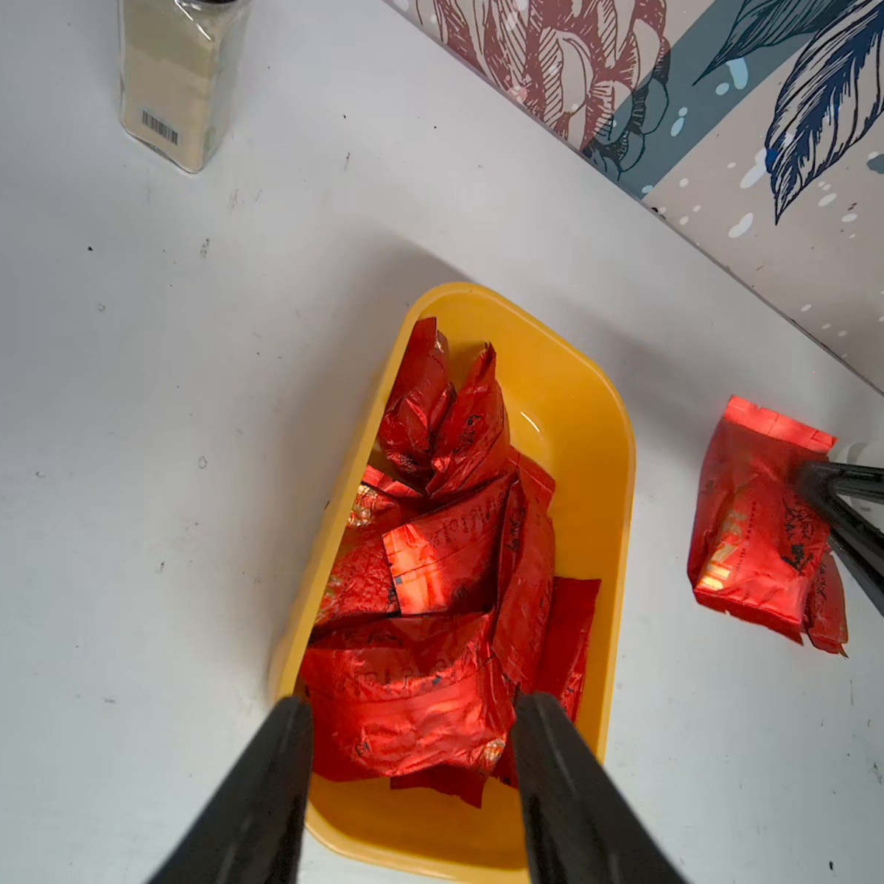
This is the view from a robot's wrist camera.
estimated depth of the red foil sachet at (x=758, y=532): 22.4 cm.
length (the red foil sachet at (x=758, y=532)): 9.5 cm.
